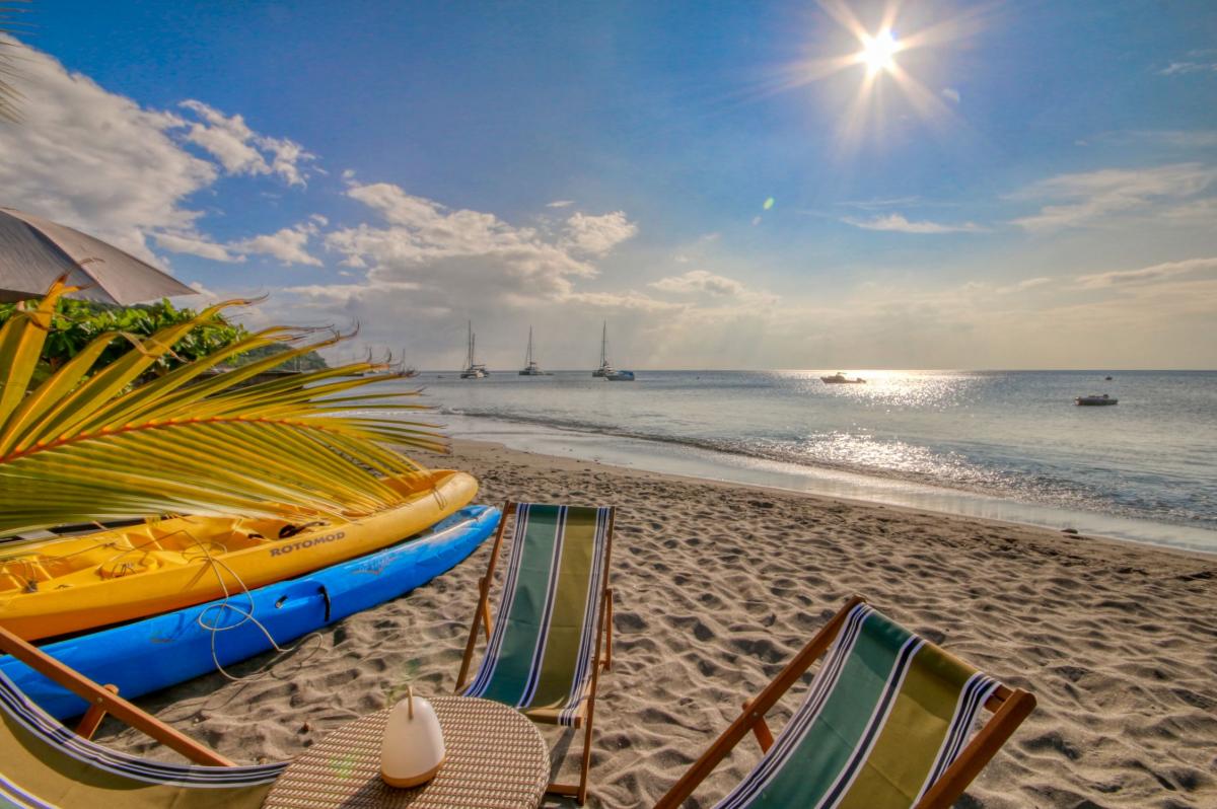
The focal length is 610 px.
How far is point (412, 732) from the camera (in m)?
1.658
